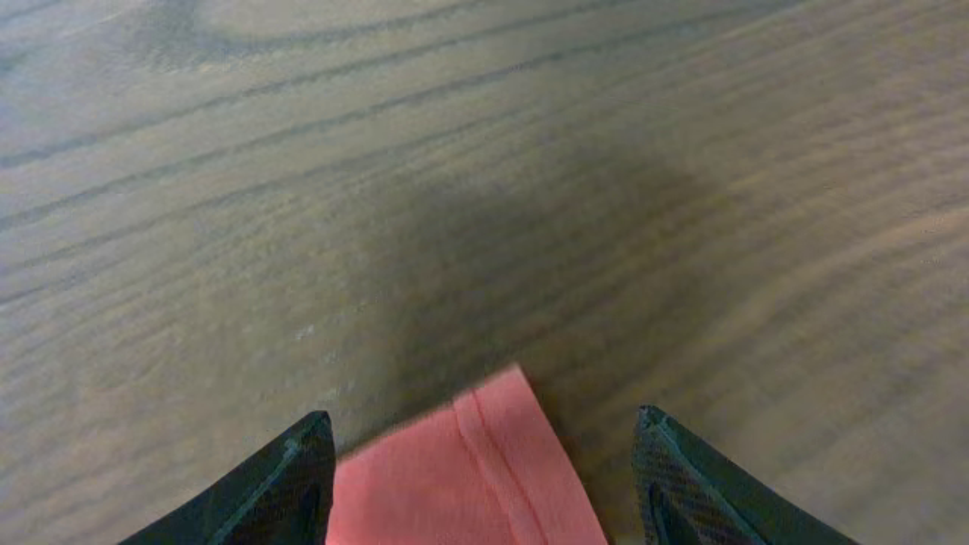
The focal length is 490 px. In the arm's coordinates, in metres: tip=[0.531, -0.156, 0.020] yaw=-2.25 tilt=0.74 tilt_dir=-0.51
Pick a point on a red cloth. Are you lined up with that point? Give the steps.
Red cloth: at (465, 479)
Spot straight below the gripper: (494, 445)
Gap right in the picture: about -0.007 m
Gap up in the picture: about -0.008 m
Picture right, in the arm's axes = (cos(yaw), sin(yaw)) = (cos(-2.25), sin(-2.25)) = (-0.628, -0.778)
Picture up, in the arm's axes = (-sin(yaw), cos(yaw)) = (0.778, -0.628)
Move = gap right * picture right + gap up * picture up = -0.007 * (-0.628, -0.778) + (-0.008) * (0.778, -0.628) = (-0.002, 0.010) m
Goal = tip + move = (0.531, -0.156) + (-0.002, 0.010) = (0.529, -0.146) m
Length of the move = sqrt((-0.002)^2 + 0.010^2) = 0.010 m
Lined up (within 0.02 m)? 0.010 < 0.02, so yes
